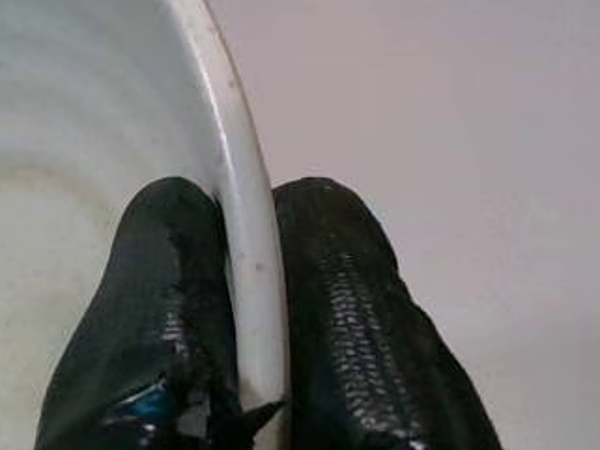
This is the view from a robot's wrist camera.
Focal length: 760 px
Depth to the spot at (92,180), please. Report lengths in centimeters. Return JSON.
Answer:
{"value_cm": 12.0}
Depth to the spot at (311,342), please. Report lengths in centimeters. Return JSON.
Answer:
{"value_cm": 6.7}
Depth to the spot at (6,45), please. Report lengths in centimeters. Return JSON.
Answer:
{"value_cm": 12.0}
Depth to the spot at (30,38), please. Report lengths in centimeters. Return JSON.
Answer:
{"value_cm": 11.7}
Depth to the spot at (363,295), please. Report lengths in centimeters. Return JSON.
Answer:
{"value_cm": 6.8}
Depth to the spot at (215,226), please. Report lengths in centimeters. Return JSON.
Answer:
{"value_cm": 7.6}
